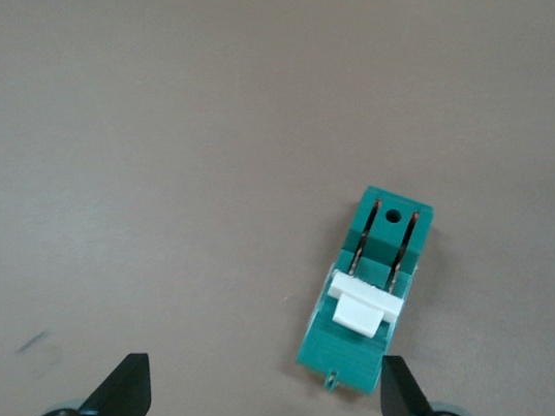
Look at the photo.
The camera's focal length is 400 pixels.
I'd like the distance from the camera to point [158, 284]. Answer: approximately 26.2 centimeters
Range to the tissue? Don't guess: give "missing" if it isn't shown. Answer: missing
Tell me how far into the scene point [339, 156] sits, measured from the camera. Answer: approximately 30.1 centimeters
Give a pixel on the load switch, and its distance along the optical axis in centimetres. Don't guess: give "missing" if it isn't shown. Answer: [370, 291], 20.3 centimeters
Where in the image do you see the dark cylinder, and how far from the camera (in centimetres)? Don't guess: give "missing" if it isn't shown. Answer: missing
